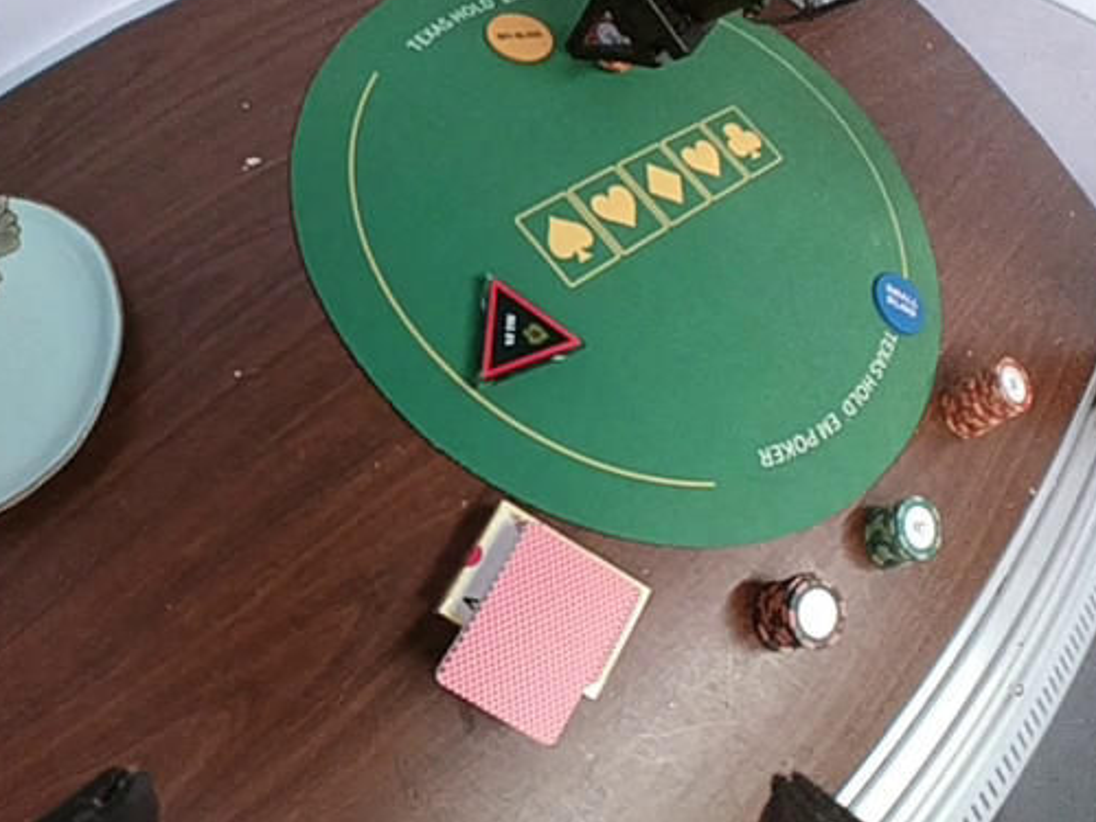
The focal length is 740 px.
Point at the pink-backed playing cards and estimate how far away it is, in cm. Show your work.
Pixel: (542, 630)
Opposite edges: (493, 715), (595, 556)
Span in the image = √((595 − 493)² + (715 − 556)²) = 189 px
Physical span ≈ 8.9 cm
Distance = focal length × physical span ÷ span in the image = 740 × 8.9 ÷ 189 = 34.8 cm
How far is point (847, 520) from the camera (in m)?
0.415
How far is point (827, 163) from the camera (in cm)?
49.6
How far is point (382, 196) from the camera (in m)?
0.426
